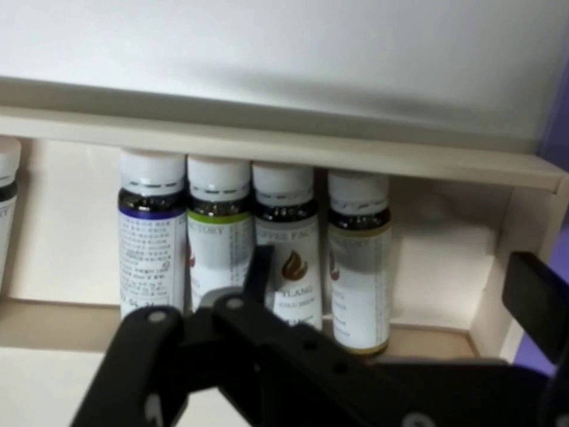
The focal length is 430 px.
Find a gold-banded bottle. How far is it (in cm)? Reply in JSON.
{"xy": [361, 284], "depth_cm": 16.4}
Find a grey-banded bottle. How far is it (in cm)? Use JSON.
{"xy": [293, 255], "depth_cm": 16.1}
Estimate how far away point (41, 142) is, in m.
0.163
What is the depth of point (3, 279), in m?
0.186
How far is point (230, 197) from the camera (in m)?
0.156
